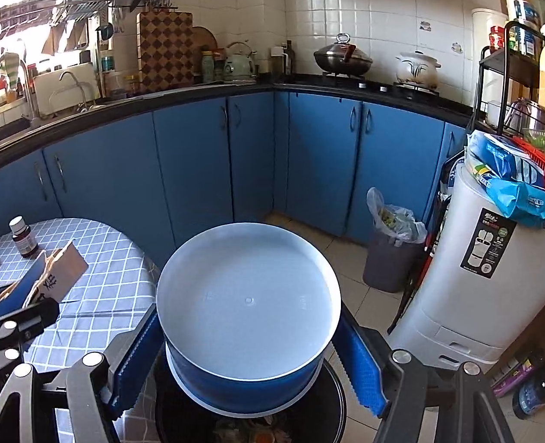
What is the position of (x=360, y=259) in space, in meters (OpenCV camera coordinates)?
(0.454, 0.189, 1.309)

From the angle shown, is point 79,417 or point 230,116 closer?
point 79,417

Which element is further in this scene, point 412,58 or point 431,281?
point 412,58

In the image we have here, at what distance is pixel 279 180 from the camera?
1.496 meters

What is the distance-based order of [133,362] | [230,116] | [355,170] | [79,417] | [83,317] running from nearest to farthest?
[79,417]
[133,362]
[83,317]
[230,116]
[355,170]

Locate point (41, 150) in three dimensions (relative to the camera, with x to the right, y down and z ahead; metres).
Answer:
(-0.592, -0.199, 0.476)

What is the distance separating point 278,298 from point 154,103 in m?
0.857

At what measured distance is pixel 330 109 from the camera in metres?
1.137

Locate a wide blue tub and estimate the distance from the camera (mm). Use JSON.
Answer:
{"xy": [246, 287], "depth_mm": 99}

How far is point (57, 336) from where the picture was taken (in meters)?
0.216

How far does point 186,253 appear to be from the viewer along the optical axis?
0.342 ft

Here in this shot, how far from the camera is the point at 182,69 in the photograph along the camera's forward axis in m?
1.156

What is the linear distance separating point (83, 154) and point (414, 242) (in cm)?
118.2

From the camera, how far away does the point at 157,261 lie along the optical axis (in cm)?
96.7

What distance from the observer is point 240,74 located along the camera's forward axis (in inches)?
53.37

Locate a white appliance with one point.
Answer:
(480,270)

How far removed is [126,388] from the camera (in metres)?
0.061

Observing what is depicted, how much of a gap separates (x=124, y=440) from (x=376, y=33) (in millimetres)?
1901

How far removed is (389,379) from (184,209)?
1.027 metres
